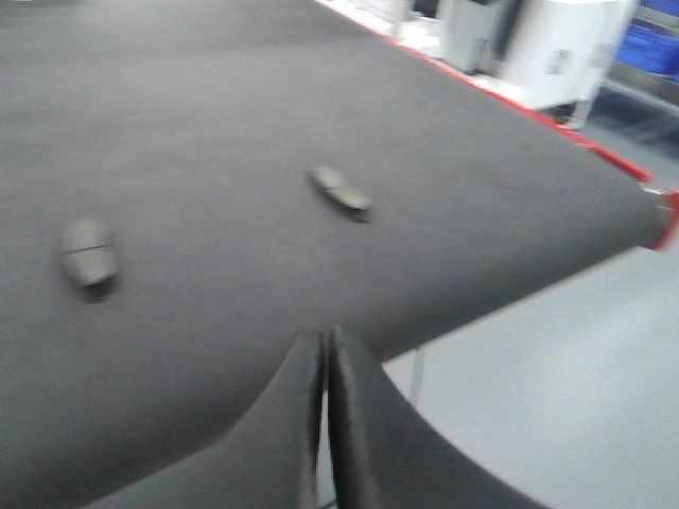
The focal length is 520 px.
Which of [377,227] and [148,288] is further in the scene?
[377,227]

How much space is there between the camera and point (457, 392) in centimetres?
133.8

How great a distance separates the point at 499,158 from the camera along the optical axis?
75.6 cm

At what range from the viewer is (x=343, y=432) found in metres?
0.09

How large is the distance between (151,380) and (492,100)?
2.496 ft

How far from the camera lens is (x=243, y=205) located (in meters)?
0.59

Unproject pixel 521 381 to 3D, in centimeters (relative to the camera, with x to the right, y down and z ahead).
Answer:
(51.8, 39.9, 140.3)

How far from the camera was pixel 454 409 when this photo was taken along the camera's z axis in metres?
1.30

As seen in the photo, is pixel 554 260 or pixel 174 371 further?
pixel 554 260

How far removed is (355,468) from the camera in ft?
0.23

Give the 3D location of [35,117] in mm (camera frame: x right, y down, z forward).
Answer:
(-384, -151, 699)

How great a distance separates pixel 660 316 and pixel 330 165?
1527 millimetres

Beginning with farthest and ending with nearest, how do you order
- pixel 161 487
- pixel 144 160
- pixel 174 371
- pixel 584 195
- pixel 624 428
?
1. pixel 624 428
2. pixel 584 195
3. pixel 144 160
4. pixel 174 371
5. pixel 161 487

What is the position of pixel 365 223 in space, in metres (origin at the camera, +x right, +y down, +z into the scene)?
(0.044, -0.009, 0.591)

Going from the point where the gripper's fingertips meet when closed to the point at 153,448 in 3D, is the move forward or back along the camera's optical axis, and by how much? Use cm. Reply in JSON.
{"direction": "forward", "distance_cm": 24.9}

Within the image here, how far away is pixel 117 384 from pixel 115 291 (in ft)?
0.33

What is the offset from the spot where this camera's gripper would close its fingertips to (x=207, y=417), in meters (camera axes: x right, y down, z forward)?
(-0.088, 0.108, 0.270)

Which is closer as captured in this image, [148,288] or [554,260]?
[148,288]

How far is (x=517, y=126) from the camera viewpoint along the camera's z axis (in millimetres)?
852

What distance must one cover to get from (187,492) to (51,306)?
0.44m

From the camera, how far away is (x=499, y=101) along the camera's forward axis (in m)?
0.92

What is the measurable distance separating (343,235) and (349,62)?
0.56 meters

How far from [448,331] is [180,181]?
344 millimetres

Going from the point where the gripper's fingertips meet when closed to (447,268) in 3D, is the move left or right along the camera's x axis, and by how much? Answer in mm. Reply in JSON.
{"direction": "right", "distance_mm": 126}

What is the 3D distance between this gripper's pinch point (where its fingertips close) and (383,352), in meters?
0.37

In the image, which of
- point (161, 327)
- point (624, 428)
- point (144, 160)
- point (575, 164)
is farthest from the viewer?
point (624, 428)

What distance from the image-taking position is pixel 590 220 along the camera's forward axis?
0.66 meters
